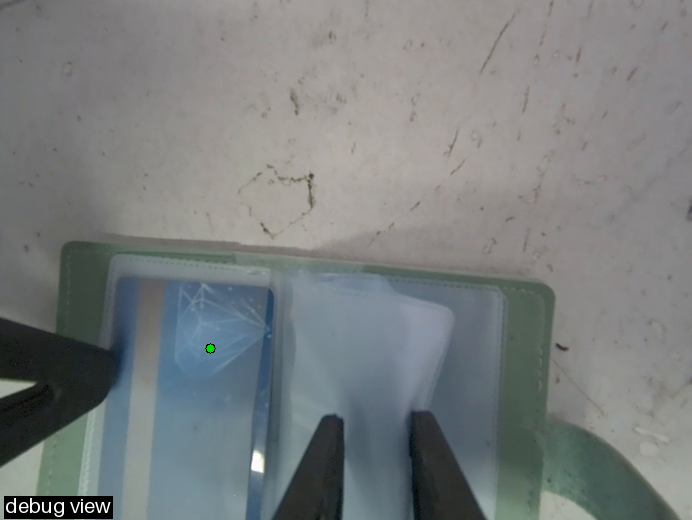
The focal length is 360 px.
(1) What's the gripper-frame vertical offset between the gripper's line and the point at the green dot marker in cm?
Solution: Up 0.2 cm
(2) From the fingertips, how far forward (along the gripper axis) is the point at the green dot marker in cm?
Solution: 2.7 cm
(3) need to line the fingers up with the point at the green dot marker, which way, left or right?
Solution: Left
